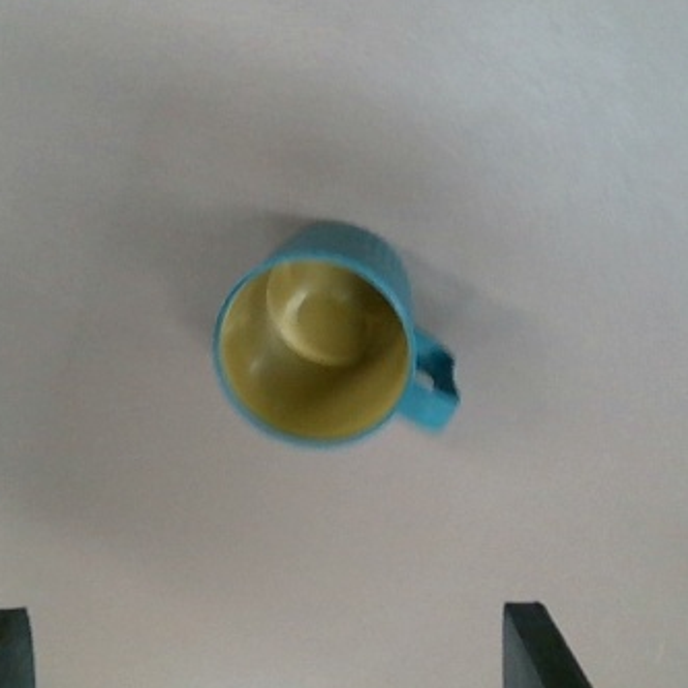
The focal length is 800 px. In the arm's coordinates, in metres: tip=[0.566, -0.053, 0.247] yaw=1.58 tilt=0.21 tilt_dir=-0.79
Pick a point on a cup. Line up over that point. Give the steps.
Cup: at (323, 356)
Going straight down, the gripper lands at: (367, 322)
Gap right in the picture ≈ -0.022 m
Gap up in the picture ≈ -0.018 m
Picture right, in the arm's axes = (cos(yaw), sin(yaw)) = (cos(1.58), sin(1.58)) = (-0.009, 1.000)
Picture up, in the arm's axes = (-sin(yaw), cos(yaw)) = (-1.000, -0.009)
Move = gap right * picture right + gap up * picture up = -0.022 * (-0.009, 1.000) + (-0.018) * (-1.000, -0.009) = (0.018, -0.022) m
New position = tip + move = (0.566, -0.053) + (0.018, -0.022) = (0.584, -0.075) m
Distance to move = sqrt(0.018^2 + (-0.022)^2) = 0.028 m
Lined up before the move (within 0.02 m)? 0.028 >= 0.02, so no
